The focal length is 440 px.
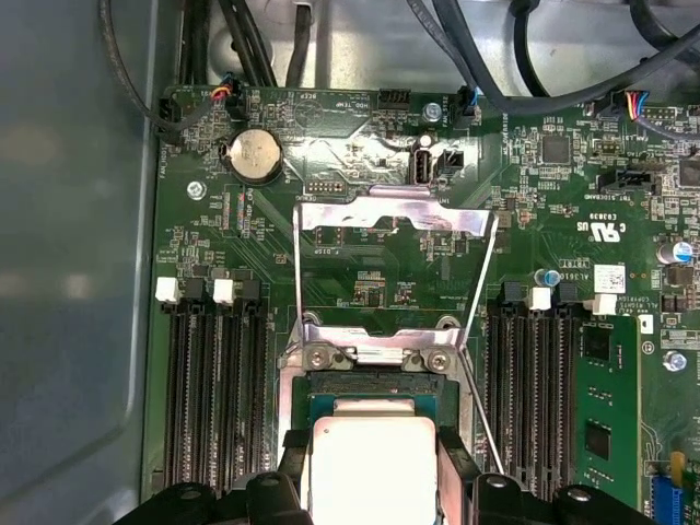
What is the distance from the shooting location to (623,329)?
0.147 m

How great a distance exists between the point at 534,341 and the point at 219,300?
12.1 centimetres

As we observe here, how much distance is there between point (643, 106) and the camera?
7.13 inches

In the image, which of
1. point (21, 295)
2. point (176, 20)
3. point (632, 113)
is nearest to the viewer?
point (21, 295)

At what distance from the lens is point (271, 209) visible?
174 mm

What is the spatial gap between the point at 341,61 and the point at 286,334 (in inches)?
4.81

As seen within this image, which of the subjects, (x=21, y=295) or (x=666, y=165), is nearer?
(x=21, y=295)

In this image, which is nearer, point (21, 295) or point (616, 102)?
point (21, 295)

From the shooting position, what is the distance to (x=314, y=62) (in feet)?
0.636

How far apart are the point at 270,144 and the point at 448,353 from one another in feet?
0.349

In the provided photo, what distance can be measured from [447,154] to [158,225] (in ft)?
0.387

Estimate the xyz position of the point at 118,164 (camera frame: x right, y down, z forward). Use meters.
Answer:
(-0.079, -0.035, 0.149)

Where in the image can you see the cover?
(394, 214)

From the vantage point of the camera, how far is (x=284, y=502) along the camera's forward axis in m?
0.094

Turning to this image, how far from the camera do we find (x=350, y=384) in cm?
15.5

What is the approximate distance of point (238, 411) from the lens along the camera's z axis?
0.550 feet

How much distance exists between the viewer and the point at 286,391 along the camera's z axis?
16.8 cm

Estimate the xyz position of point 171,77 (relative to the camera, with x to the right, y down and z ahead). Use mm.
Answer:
(-75, -81, 184)
